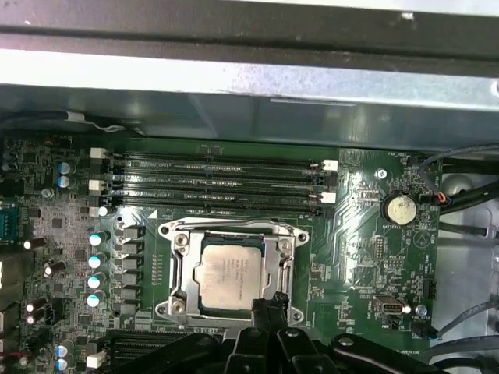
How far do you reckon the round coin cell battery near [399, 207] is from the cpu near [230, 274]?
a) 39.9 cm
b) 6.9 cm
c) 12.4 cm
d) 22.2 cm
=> c) 12.4 cm
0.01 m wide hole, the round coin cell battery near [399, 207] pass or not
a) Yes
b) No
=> b) No
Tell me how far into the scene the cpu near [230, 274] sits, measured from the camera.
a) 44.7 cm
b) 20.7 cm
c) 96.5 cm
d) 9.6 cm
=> b) 20.7 cm
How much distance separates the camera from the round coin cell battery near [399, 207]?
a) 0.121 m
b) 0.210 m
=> b) 0.210 m
